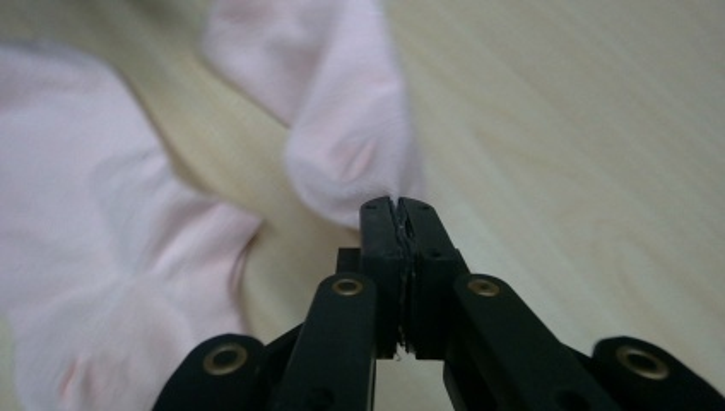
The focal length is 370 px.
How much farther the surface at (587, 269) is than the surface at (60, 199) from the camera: 34 millimetres.
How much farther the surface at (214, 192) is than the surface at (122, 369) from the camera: 35 millimetres.
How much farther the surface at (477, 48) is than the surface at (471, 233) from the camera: 36 millimetres.
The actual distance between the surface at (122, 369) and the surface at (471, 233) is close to 147 millimetres.
